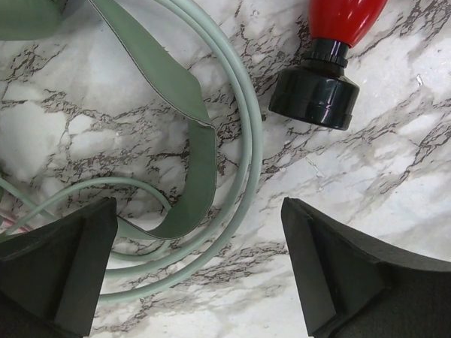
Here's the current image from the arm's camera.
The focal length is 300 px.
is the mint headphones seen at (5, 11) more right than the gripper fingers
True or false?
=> false
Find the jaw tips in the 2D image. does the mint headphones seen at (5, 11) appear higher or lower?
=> In the 2D image, the mint headphones seen at (5, 11) appears higher than the jaw tips.
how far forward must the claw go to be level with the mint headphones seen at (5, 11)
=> Looks like 37 mm.
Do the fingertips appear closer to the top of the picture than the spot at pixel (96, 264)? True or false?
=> True.
